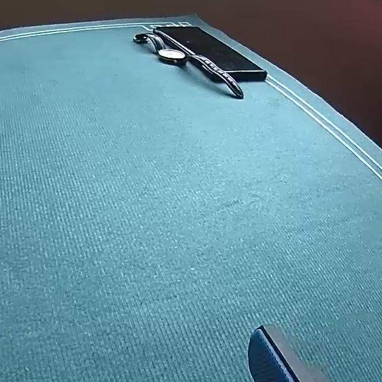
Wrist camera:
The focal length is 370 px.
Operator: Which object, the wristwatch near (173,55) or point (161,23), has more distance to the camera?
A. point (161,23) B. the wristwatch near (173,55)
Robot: A
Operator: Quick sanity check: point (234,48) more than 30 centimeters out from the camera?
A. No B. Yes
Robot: B
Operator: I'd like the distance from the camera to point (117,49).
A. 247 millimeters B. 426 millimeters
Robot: B
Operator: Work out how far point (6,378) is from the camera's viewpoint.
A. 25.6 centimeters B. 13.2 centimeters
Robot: B
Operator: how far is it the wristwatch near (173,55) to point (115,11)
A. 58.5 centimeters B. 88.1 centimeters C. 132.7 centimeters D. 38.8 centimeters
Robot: D
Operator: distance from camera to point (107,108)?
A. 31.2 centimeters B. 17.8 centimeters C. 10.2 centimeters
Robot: A
